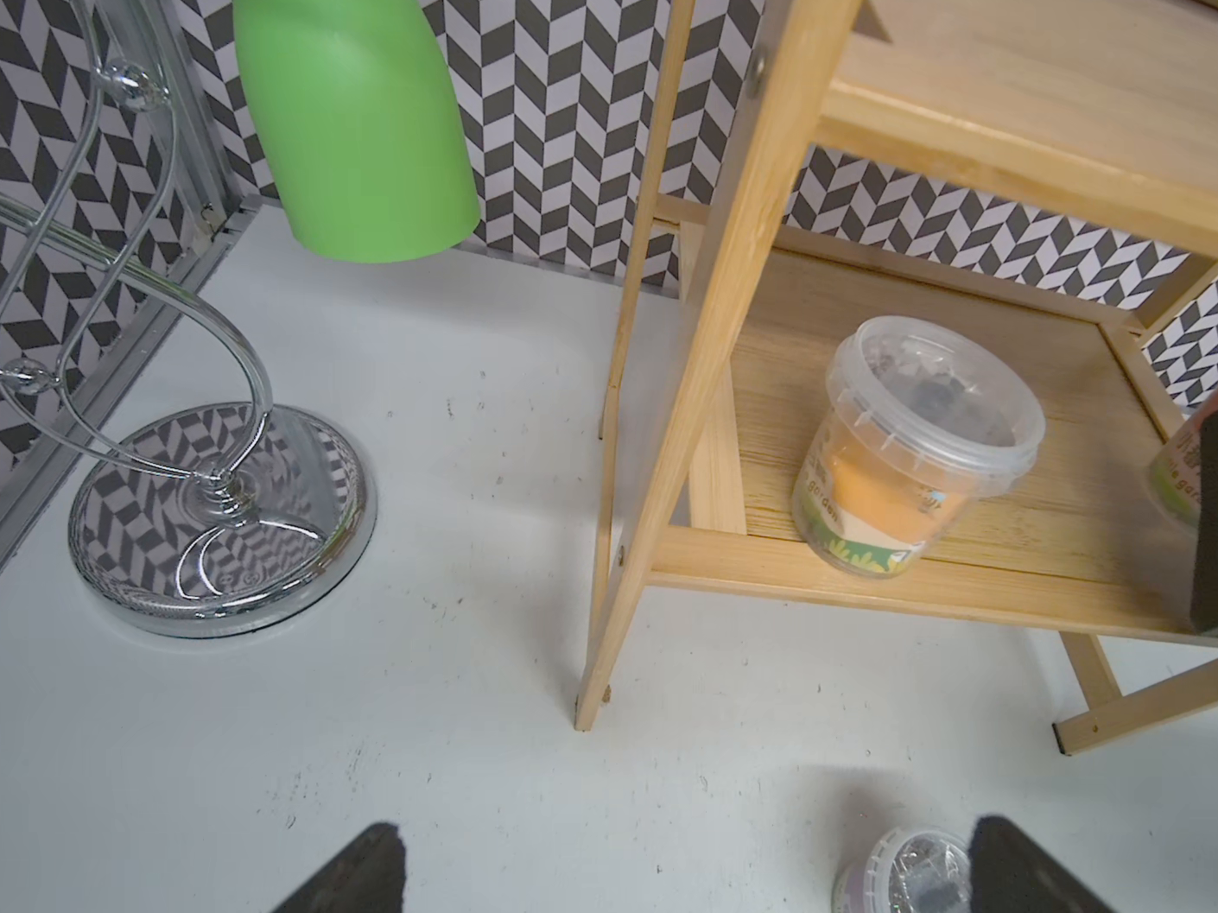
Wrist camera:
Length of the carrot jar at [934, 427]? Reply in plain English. In real life, the carrot jar at [934, 427] is about 8.8 cm long.
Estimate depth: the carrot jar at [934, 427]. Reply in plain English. The carrot jar at [934, 427] sits 16.7 cm from the camera.
